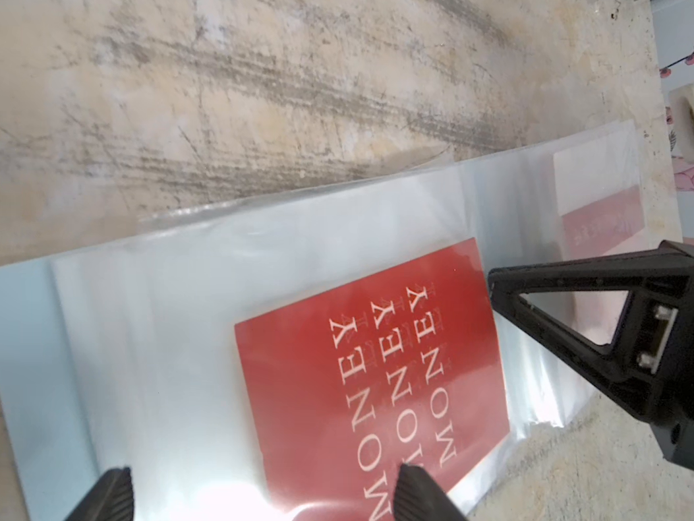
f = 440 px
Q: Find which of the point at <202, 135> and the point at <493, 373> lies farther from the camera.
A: The point at <493, 373>.
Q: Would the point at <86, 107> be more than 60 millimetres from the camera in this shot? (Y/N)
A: Y.
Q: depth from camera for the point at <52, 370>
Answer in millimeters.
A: About 99 millimetres.
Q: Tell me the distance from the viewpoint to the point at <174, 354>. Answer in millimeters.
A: About 114 millimetres.
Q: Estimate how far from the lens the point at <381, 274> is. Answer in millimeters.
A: About 171 millimetres.
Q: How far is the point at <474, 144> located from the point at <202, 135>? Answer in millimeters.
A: About 179 millimetres.
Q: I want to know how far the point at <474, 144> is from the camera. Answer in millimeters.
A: About 270 millimetres.
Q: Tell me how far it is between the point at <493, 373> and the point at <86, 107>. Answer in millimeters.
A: About 201 millimetres.
